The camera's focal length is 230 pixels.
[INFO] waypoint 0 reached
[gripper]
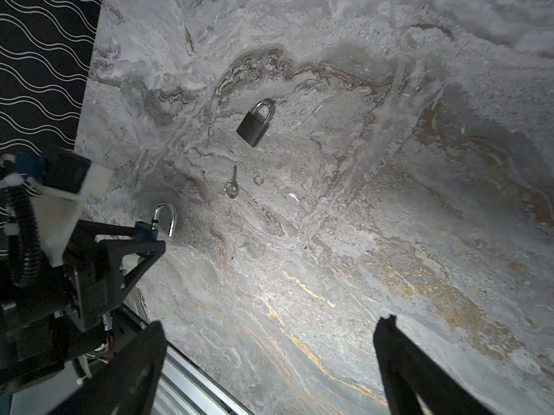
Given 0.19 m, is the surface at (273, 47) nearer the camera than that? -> nope
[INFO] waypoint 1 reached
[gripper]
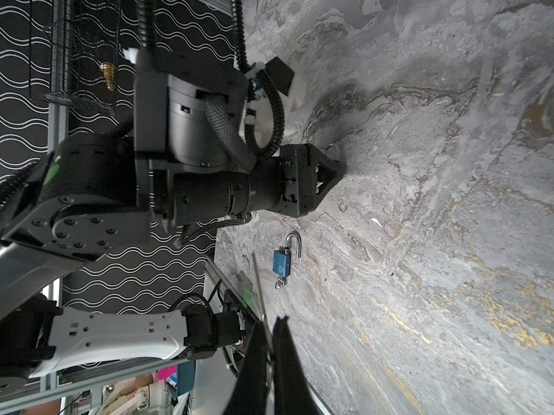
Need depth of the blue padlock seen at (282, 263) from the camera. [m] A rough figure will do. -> 0.40 m
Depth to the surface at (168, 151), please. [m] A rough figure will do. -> 0.15 m
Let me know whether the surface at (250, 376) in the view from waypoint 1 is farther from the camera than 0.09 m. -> nope
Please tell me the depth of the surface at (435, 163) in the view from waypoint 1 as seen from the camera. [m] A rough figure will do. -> 0.22 m
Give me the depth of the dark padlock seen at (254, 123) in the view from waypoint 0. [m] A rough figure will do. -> 0.27 m
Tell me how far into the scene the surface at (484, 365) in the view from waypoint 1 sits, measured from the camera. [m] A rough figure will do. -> 0.19 m
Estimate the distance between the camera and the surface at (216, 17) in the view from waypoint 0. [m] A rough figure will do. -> 0.32 m
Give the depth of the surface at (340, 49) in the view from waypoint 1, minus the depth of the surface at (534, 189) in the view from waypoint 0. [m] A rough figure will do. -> 0.14 m
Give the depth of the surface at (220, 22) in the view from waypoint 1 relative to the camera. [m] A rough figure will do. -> 0.68 m
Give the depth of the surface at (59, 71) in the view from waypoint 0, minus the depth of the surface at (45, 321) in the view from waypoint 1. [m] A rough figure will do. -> 0.20 m
